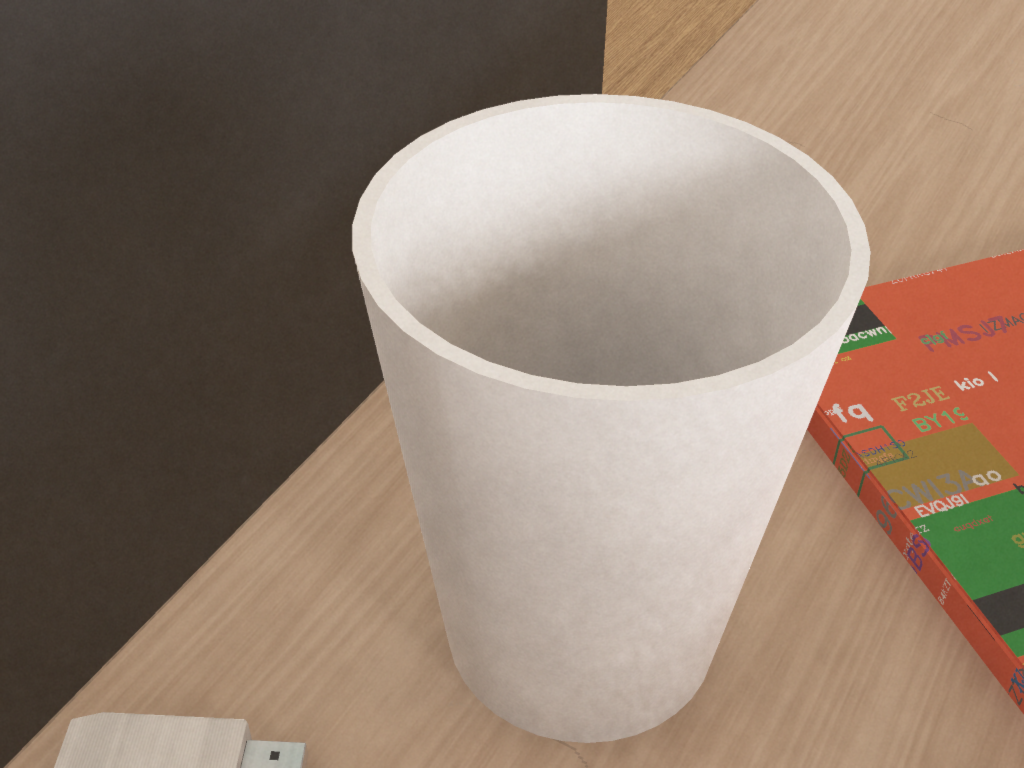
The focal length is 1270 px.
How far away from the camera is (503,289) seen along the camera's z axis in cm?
25.6

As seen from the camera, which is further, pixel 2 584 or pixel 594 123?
pixel 2 584

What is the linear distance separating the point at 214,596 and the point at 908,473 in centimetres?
16.5

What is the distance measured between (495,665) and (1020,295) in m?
0.196

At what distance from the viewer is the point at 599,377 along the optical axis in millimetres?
274

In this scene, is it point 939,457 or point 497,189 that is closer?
point 497,189

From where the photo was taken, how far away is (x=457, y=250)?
0.243 metres

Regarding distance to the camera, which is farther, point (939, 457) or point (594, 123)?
point (939, 457)

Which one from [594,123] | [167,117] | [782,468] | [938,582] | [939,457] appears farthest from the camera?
[167,117]

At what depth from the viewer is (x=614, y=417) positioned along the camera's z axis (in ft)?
0.594

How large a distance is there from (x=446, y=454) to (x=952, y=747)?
132 mm

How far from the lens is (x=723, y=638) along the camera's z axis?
28.0 cm

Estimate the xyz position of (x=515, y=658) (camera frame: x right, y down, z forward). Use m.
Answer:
(0.001, 0.052, 0.241)

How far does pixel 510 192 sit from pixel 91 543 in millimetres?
271

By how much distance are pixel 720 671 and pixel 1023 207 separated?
210 mm

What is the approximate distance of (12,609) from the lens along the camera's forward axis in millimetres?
426

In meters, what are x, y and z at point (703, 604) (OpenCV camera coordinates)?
(0.035, 0.040, 0.231)

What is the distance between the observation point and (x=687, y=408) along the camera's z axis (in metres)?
0.181

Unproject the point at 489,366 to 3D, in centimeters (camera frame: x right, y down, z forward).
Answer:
(-0.3, -0.3, 18.3)

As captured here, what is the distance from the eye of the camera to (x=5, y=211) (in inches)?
14.27

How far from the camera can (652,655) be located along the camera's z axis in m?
0.237

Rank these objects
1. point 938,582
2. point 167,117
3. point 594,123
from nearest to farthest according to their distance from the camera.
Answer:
point 594,123 < point 938,582 < point 167,117

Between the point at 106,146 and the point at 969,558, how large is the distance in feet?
0.895
